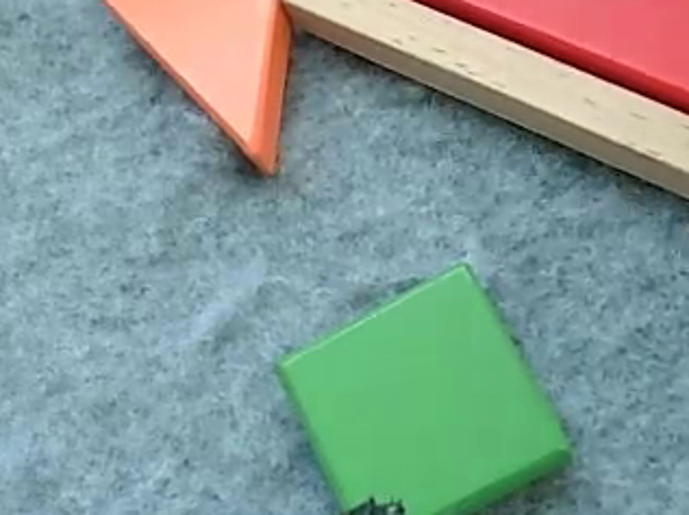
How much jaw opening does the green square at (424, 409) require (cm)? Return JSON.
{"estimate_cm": 3.5}

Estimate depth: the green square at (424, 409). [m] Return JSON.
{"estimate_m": 0.150}

